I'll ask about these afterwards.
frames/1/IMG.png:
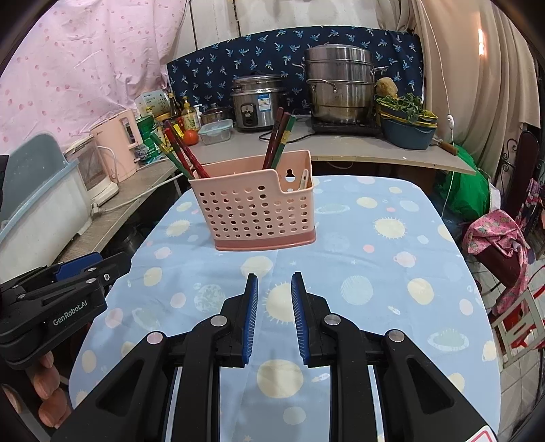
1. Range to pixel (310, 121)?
0.948 metres
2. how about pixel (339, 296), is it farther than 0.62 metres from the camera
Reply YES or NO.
NO
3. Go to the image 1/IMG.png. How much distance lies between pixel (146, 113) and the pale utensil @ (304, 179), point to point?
1.060 metres
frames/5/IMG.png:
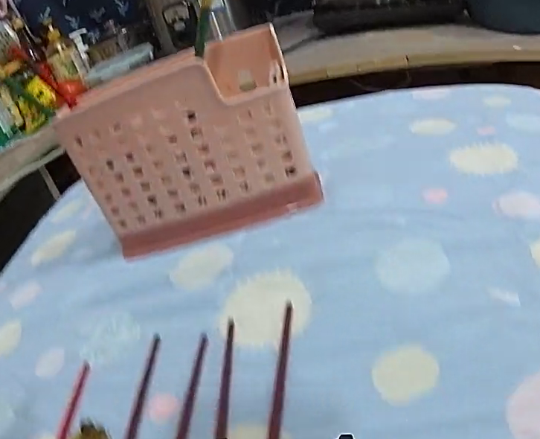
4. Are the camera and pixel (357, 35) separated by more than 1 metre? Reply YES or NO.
NO
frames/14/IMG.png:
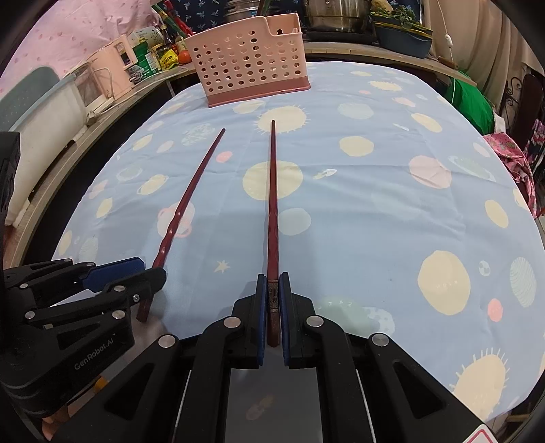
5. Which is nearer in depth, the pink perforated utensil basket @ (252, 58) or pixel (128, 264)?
pixel (128, 264)
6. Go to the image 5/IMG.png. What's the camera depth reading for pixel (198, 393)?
0.248 metres
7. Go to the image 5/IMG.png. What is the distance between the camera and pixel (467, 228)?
0.299 metres
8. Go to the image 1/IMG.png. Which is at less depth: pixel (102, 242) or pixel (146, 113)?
pixel (102, 242)
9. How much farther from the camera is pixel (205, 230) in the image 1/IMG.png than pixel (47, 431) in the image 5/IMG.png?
0.176 metres
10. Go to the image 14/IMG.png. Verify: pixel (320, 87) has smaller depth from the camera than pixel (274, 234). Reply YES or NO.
NO
